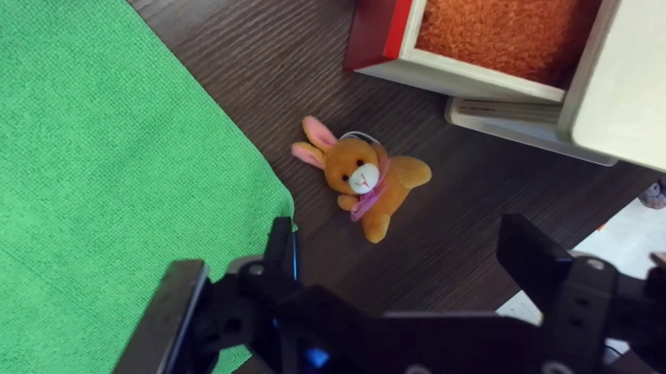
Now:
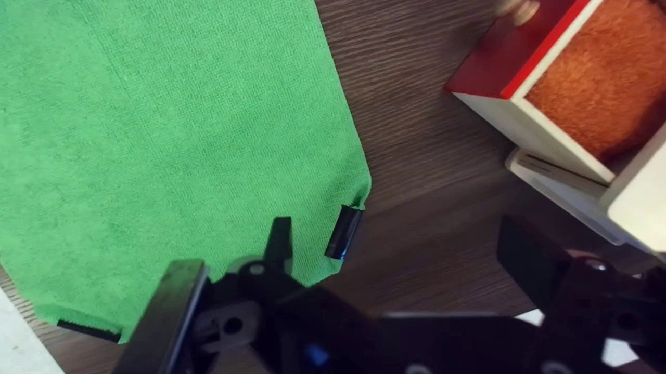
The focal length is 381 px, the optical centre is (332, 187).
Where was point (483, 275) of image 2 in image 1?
[470, 252]
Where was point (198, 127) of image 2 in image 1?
[52, 204]
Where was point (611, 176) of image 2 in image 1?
[560, 94]
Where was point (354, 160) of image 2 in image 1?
[261, 177]
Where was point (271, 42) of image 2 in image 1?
[98, 72]
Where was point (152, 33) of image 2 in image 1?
out of view
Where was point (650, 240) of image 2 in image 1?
[641, 155]
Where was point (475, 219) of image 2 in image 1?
[435, 194]
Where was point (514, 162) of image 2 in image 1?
[454, 113]
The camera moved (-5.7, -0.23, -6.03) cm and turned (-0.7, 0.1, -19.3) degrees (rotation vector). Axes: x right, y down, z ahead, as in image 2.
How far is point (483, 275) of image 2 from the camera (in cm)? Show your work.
Same point in image 1: (470, 252)
Lens distortion: small
Corrected for the turn = (470, 252) rotated by (0.7, -0.1, 19.3) degrees = (441, 289)
Parallax in x = 441 - 483 = -42 px
Pixels from centre = 441 - 332 = 109 px
Depth = (focal length · move right - pixels from centre · move ahead) / parallax = (381 · (-5.7) - 109 · (-6.03)) / (-42) = (-2171.7 - (-657.27)) / (-42) = -1514.43 / (-42) = 36.1 cm
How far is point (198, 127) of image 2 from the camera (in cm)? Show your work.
Same point in image 1: (52, 204)
Lens distortion: small
Corrected for the turn = (52, 204) rotated by (0.7, -0.1, 19.3) degrees = (62, 106)
Parallax in x = 62 - 198 = -136 px
Pixels from centre = 62 - 332 = -270 px
Depth = (focal length · move right - pixels from centre · move ahead) / parallax = (381 · (-5.7) - (-270) · (-6.03)) / (-136) = (-2171.7 - 1628.1) / (-136) = -3799.8 / (-136) = 27.9 cm
